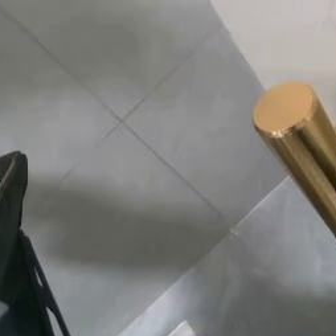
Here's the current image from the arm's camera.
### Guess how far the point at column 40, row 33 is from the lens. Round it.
21 inches

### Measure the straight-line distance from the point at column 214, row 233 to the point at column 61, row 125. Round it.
17 inches

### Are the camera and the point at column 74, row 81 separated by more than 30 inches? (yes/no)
No

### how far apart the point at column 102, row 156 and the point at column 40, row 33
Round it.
9 inches

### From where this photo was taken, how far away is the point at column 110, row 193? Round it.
29 inches

